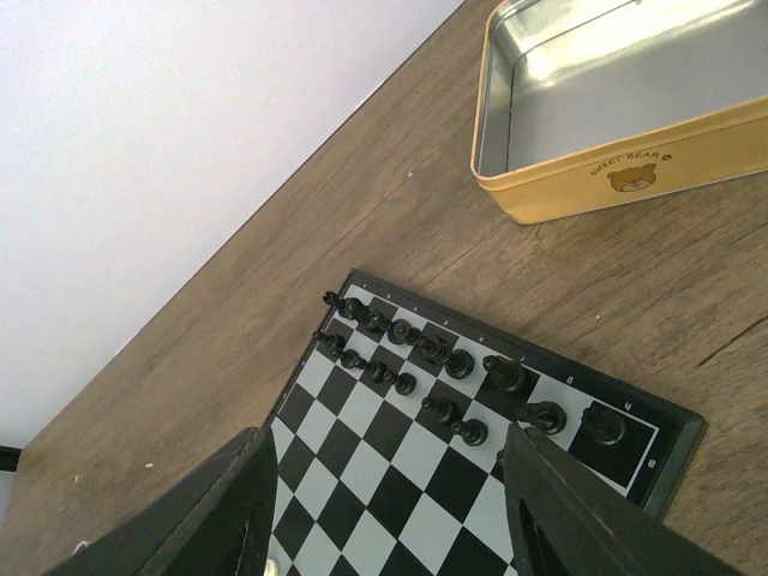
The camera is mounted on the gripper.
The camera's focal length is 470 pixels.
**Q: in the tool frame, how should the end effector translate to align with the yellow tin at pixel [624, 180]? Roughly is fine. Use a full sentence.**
The horizontal and vertical correction to target the yellow tin at pixel [624, 180] is 142 mm right and 12 mm up.

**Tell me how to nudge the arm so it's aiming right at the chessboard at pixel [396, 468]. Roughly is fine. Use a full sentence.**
To point right at the chessboard at pixel [396, 468], I need to shift 6 mm right and 161 mm down.

